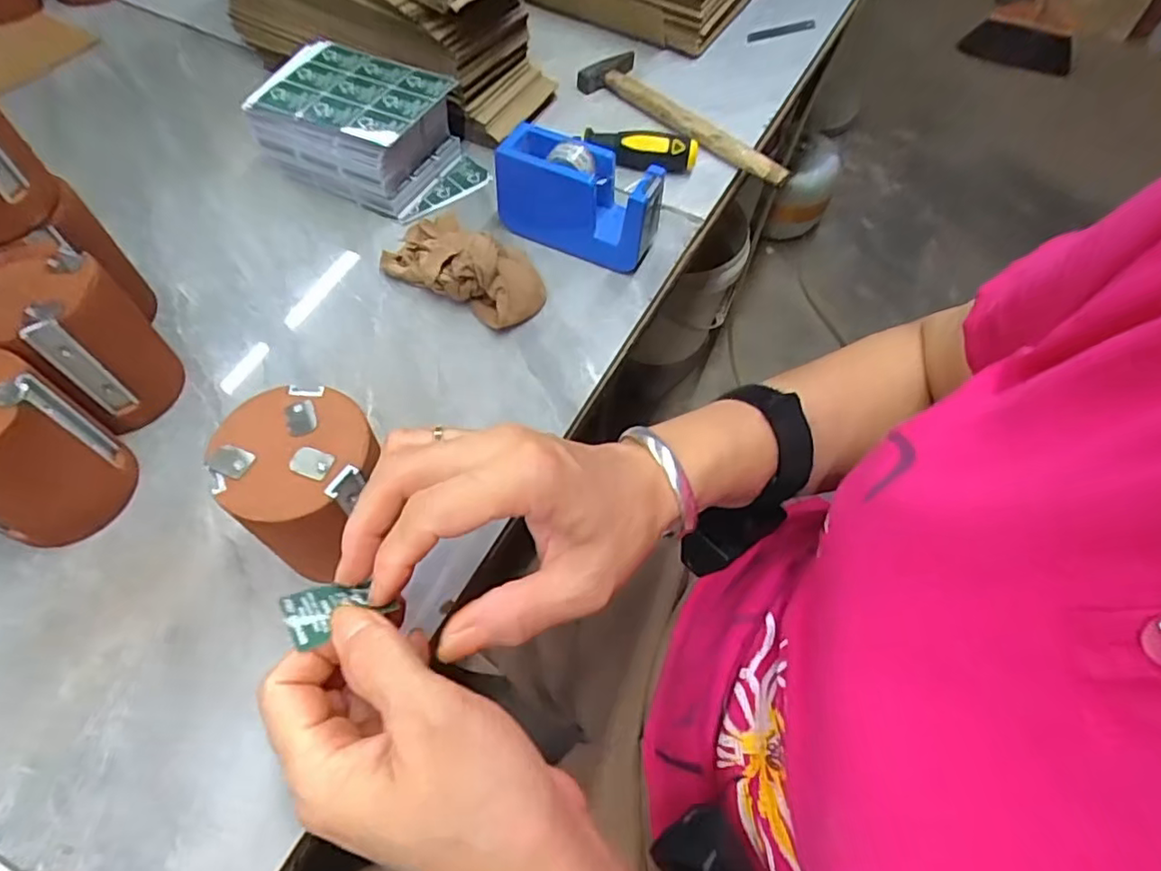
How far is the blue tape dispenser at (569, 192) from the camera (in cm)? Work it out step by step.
Opposite edges: (494, 165), (658, 224)
Physical size parallel to the image plane ≈ 14.2 cm
Size in pixels = sqrt((658 - 494)^2 + (224 - 165)^2) = 174 px
Focal length ≈ 610 px
Depth = focal length * physical size / size in pixels = 610 * 14.2 / 174 = 49.8 cm
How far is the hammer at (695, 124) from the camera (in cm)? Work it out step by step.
Opposite edges: (580, 69), (789, 172)
Physical size parallel to the image plane ≈ 23.3 cm
Size in pixels = sqrt((789 - 580)^2 + (172 - 69)^2) = 233 px
Depth = focal length * physical size / size in pixels = 610 * 23.3 / 233 = 61.0 cm
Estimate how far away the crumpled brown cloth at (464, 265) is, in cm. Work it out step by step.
Opposite edges: (404, 236), (543, 308)
Physical size parallel to the image plane ≈ 12.6 cm
Size in pixels = sqrt((543 - 404)^2 + (308 - 236)^2) = 157 px
Depth = focal length * physical size / size in pixels = 610 * 12.6 / 157 = 49.0 cm
